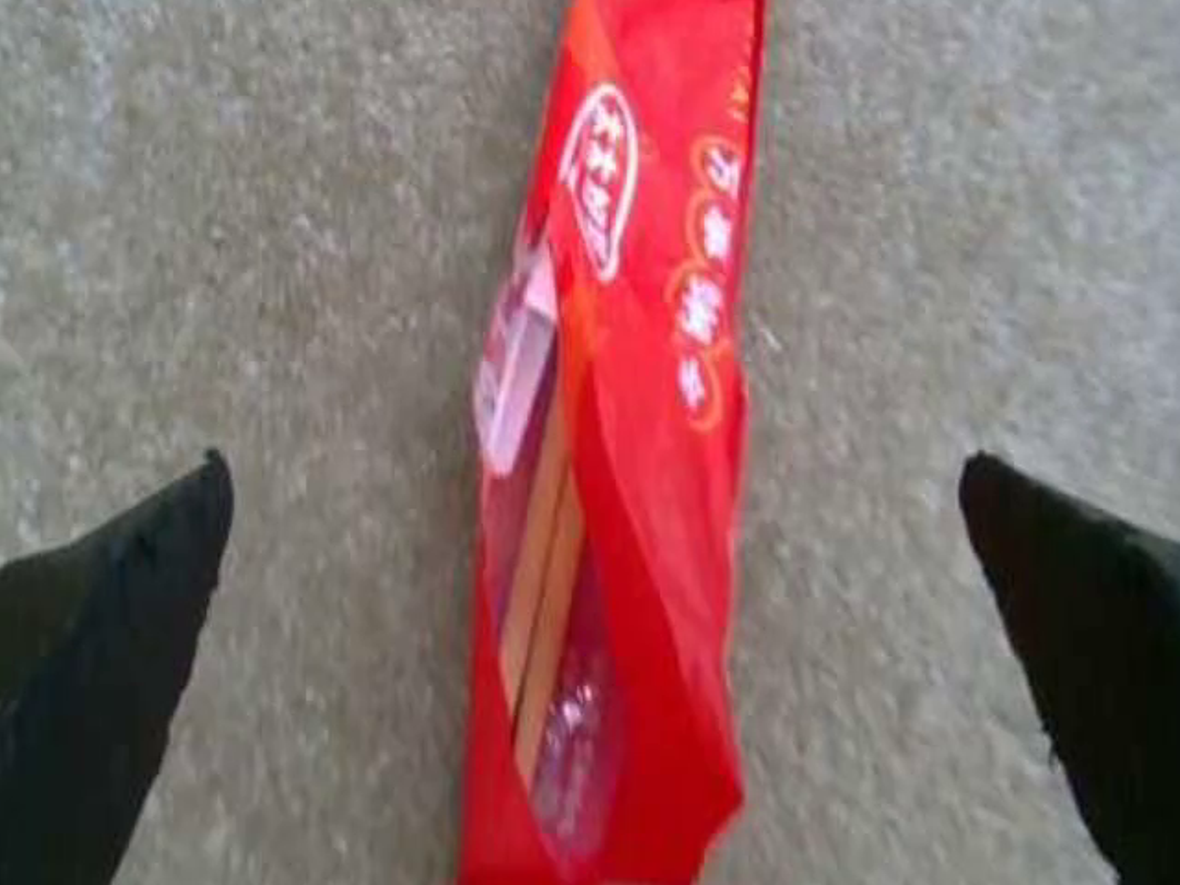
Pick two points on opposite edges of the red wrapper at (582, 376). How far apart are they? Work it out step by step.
Real size: about 5.7 cm
Edges: (479, 367), (743, 391)
Size in the image = sqrt((743 - 479)^2 + (391 - 367)^2) = 265 px
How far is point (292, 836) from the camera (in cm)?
17.2
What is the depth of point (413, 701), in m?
0.183
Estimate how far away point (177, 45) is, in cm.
21.6
